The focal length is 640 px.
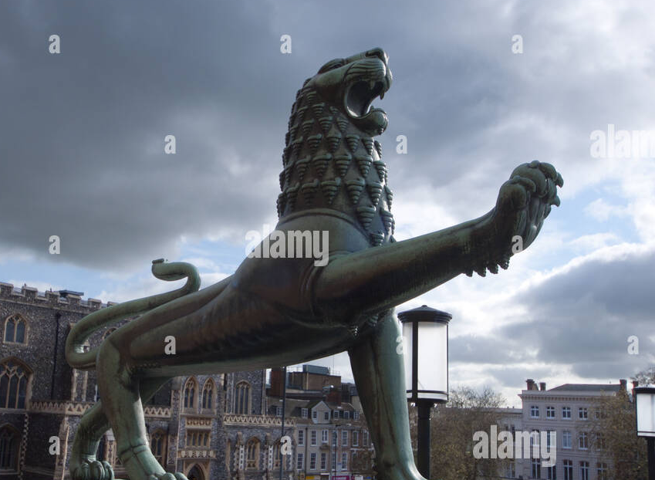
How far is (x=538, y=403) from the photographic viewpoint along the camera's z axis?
196 ft

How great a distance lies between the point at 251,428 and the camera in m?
38.4

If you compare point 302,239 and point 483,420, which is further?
point 483,420

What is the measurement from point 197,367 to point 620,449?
3878 cm

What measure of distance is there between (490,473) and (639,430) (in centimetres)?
3284

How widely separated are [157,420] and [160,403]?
3745 millimetres

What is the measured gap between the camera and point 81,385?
1289 inches

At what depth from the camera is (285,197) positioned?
2.91 m

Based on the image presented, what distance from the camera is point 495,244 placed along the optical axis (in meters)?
2.03

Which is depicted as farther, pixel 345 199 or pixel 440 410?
pixel 440 410

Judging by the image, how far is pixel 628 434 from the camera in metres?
35.4

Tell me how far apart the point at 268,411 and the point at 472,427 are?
14.8 metres

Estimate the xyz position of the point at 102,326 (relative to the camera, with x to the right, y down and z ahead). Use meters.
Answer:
(-1.41, 0.54, 3.89)

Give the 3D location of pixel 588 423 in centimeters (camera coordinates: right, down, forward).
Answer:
(2011, 1419, 4987)

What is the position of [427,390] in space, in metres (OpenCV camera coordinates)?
(0.76, 1.15, 4.85)

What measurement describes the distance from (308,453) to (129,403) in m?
45.4

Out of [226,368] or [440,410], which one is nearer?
[226,368]

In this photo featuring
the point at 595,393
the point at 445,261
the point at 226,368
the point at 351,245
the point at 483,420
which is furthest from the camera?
the point at 595,393

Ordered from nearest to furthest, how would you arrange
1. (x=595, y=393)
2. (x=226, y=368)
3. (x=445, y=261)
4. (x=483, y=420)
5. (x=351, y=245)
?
(x=445, y=261) → (x=351, y=245) → (x=226, y=368) → (x=483, y=420) → (x=595, y=393)

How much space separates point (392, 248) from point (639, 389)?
21.5 ft

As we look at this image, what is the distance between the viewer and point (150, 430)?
111 feet

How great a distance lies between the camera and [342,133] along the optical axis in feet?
9.37

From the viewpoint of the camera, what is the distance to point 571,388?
6032cm
